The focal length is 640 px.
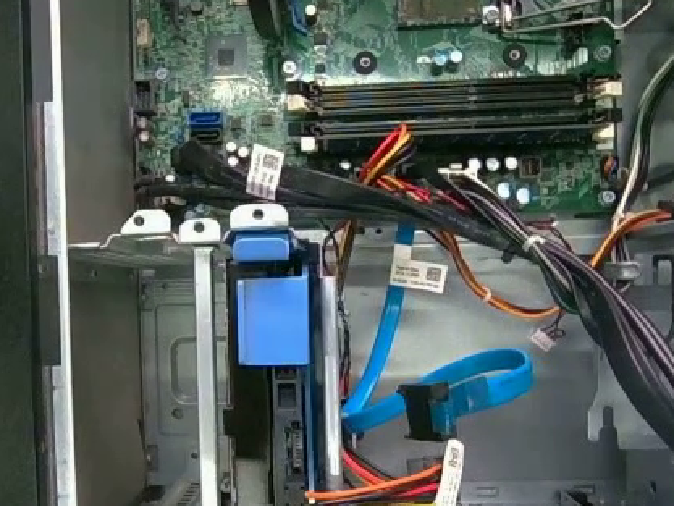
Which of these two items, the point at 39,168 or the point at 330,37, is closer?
the point at 39,168

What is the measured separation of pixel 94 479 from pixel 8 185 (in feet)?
0.411

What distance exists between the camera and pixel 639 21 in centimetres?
33.8

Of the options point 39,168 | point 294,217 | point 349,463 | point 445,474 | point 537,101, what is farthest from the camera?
point 537,101

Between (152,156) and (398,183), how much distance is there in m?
0.131

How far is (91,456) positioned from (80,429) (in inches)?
0.63

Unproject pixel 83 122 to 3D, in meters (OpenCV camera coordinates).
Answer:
(-0.099, -0.051, 0.245)

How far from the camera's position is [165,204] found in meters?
0.323

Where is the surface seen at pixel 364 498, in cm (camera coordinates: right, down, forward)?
(0.8, 7.4, 19.0)

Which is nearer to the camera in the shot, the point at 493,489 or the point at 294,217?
the point at 294,217

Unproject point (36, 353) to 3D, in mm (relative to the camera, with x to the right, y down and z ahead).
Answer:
(-86, 28, 174)

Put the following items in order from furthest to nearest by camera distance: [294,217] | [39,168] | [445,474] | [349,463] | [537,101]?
[537,101]
[294,217]
[349,463]
[445,474]
[39,168]

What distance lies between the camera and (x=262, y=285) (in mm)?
191

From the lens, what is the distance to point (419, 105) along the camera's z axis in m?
0.330

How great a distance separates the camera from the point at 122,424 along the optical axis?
290 millimetres

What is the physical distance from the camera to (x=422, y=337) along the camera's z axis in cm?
34.9

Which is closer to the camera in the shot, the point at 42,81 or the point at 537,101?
the point at 42,81

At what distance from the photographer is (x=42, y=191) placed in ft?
0.590

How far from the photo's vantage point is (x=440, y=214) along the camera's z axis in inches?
10.80

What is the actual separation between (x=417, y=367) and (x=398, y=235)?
0.303 ft

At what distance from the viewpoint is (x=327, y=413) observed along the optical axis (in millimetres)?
200

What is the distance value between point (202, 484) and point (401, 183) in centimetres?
15.9

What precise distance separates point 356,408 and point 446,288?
107 mm
